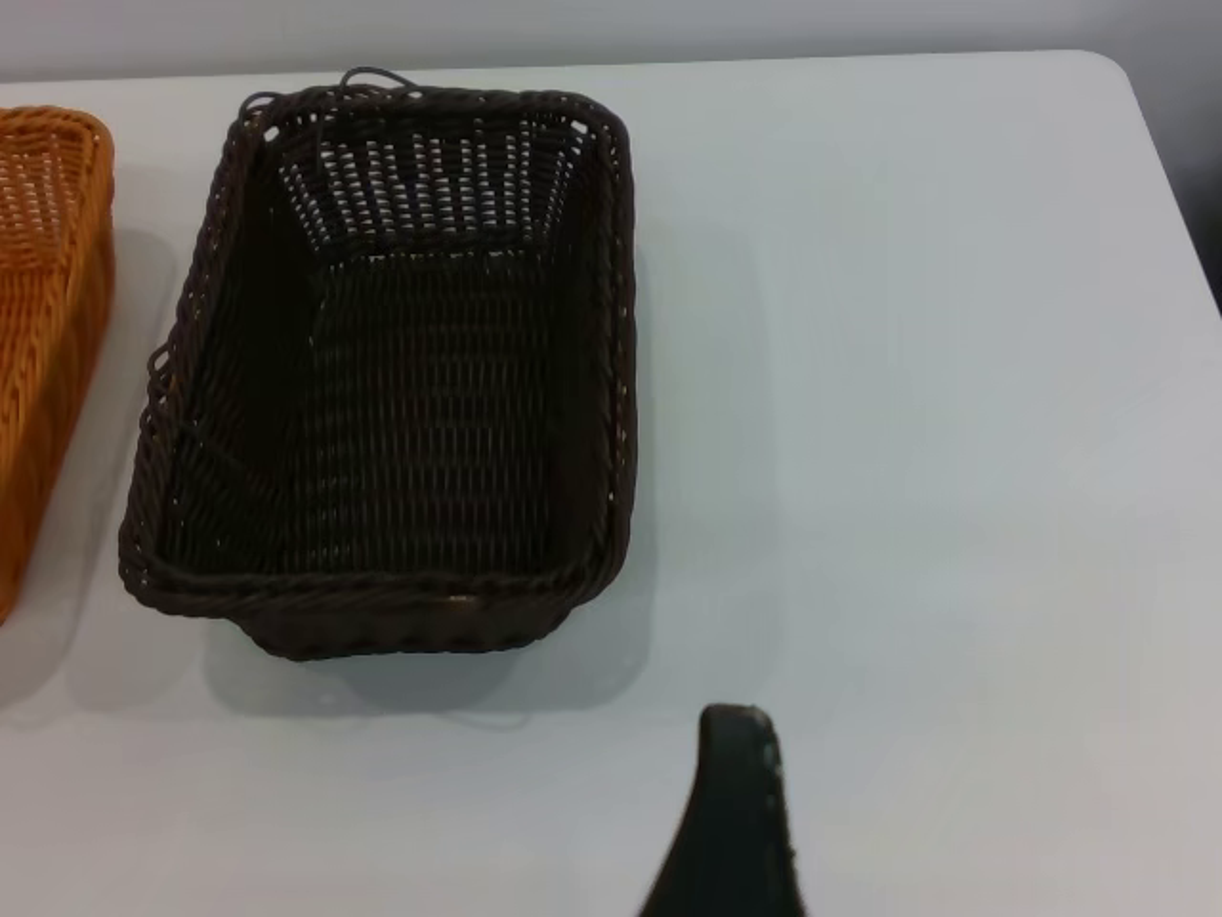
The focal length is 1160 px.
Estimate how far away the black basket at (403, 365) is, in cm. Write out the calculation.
Actual size ≈ 28.3 cm
Edge pixels: (359, 655), (431, 88)
Size in pixels = √((431 - 359)² + (655 - 88)²) = 572 px
Distance = focal length · actual size / size in pixels = 1160 · 28.3 / 572 = 57.4 cm
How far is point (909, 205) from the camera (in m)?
0.658
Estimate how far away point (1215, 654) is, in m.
0.503
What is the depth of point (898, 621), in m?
0.517
